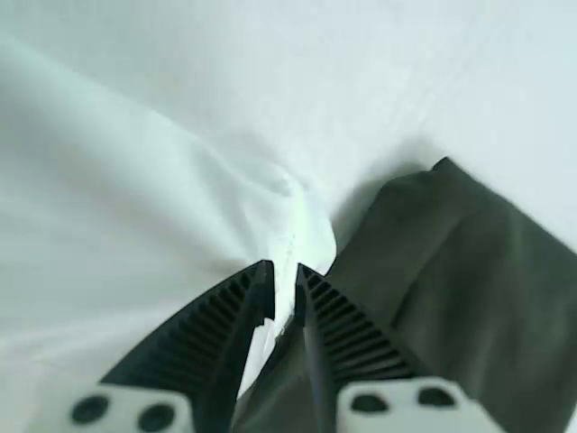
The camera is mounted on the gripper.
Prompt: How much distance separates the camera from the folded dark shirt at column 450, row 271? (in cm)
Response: 17.4 cm

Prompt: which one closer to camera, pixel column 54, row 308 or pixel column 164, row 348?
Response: pixel column 164, row 348

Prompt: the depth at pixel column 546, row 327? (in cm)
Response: 18.7 cm

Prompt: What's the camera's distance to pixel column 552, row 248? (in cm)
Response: 18.4 cm

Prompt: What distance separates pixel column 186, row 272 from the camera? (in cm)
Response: 16.6 cm

